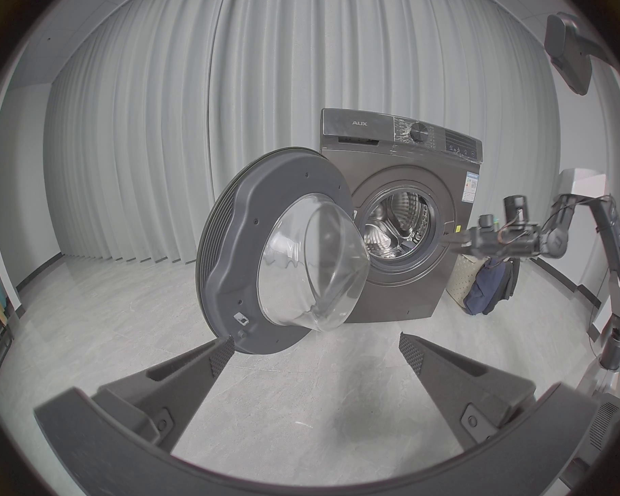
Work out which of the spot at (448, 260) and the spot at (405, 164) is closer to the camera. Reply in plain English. Checking the spot at (448, 260) against the spot at (405, 164), the one with less depth is the spot at (405, 164).
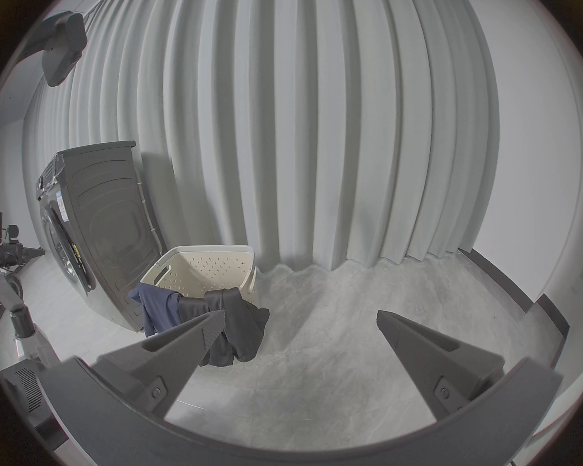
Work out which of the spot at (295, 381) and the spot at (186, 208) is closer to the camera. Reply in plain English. Checking the spot at (295, 381) against the spot at (186, 208), the one with less depth is the spot at (295, 381).
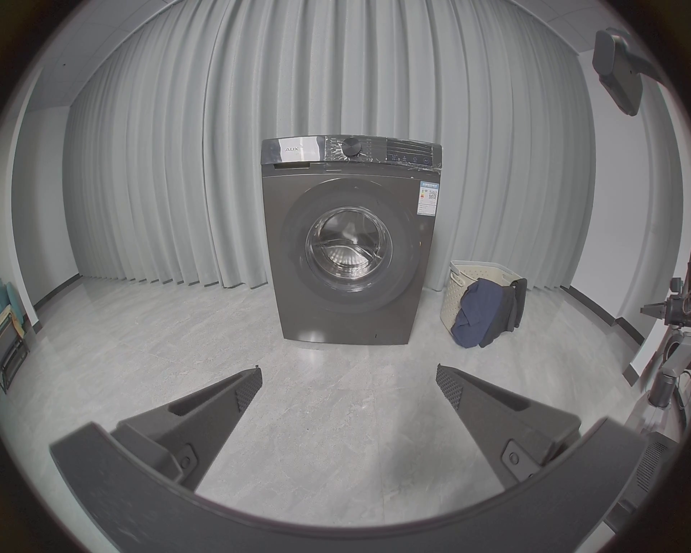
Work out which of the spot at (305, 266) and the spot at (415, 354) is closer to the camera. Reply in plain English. Checking the spot at (305, 266) against the spot at (415, 354), the one with less depth is the spot at (305, 266).
